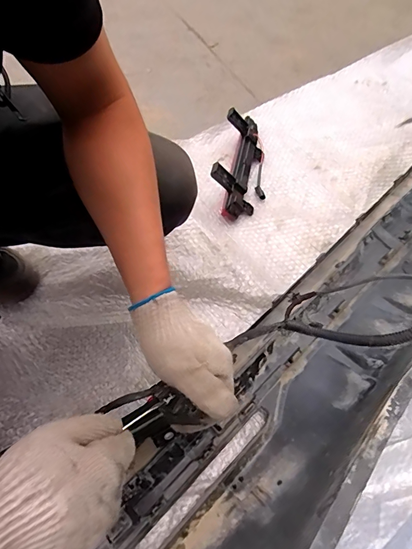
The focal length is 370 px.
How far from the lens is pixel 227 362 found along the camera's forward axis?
0.333m

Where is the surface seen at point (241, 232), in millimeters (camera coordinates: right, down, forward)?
(69, -83, 722)

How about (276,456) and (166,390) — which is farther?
(276,456)

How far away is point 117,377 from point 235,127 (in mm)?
599

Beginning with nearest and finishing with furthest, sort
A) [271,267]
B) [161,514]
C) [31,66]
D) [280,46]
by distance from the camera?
[31,66]
[161,514]
[271,267]
[280,46]

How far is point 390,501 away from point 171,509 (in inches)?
11.12

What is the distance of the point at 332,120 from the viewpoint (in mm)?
931

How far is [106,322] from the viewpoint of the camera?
60.7 centimetres

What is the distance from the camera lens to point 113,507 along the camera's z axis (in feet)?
0.842

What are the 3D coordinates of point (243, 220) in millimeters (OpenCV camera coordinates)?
(75, -107, 734)

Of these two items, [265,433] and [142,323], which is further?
[265,433]

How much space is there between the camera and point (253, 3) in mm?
1270

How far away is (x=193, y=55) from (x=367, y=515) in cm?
112.9

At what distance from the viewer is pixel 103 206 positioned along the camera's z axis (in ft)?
1.215

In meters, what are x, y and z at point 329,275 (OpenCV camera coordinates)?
(0.211, 0.002, 0.632)

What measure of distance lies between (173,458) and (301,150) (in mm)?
714

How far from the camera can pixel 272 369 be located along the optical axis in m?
0.569

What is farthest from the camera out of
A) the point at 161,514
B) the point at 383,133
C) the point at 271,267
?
the point at 383,133

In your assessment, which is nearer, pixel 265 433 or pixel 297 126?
pixel 265 433

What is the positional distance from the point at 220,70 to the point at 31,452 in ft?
3.407

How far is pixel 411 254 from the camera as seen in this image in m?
0.654

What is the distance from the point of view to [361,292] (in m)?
0.621

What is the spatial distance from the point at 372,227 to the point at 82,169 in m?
0.524
